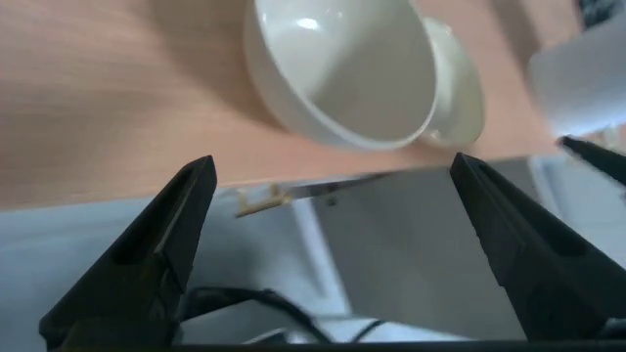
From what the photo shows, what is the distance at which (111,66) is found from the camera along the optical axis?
0.179m

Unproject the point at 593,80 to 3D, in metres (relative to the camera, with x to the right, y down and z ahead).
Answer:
(0.418, -0.147, 0.474)

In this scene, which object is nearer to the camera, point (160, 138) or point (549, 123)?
point (160, 138)

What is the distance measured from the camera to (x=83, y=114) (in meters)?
0.165

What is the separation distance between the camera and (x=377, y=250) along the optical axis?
86.5 cm

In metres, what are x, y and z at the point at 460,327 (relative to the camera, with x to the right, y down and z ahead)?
(0.323, 0.326, 0.697)

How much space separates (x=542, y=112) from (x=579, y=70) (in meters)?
0.080

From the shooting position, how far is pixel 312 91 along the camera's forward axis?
0.260 m

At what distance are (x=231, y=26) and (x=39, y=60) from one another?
0.387 feet

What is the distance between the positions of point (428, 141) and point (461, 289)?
1.588ft

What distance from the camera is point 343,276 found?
1.050m

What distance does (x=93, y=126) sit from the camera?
166 mm

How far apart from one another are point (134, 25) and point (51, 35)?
0.043 metres

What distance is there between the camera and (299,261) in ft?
3.751

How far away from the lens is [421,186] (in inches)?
27.62

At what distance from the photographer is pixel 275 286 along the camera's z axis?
1.068m

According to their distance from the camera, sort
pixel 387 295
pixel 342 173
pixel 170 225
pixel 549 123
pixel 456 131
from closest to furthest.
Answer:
pixel 170 225 → pixel 342 173 → pixel 456 131 → pixel 549 123 → pixel 387 295

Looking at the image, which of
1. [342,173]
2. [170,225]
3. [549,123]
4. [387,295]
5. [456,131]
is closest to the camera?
[170,225]

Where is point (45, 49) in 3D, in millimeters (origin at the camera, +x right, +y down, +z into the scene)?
(-139, -67, 164)

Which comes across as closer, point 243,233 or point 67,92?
point 67,92

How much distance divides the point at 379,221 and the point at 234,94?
26.41 inches

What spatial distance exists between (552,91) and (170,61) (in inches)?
23.30

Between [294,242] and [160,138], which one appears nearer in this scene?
[160,138]
